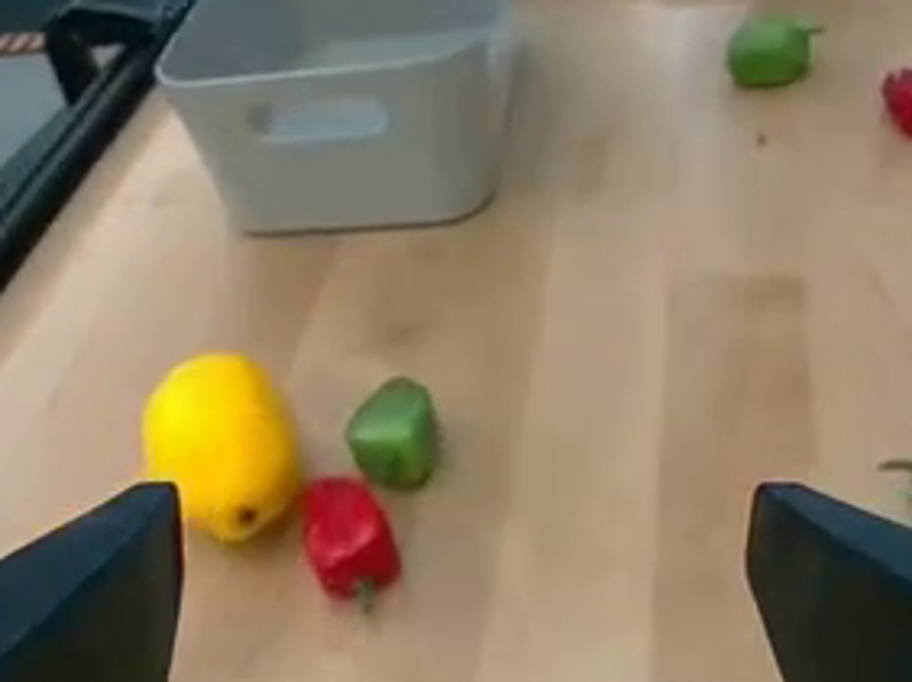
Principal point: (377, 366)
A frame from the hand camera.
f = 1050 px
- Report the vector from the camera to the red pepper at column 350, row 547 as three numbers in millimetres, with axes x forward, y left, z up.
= (313, 8, -53)
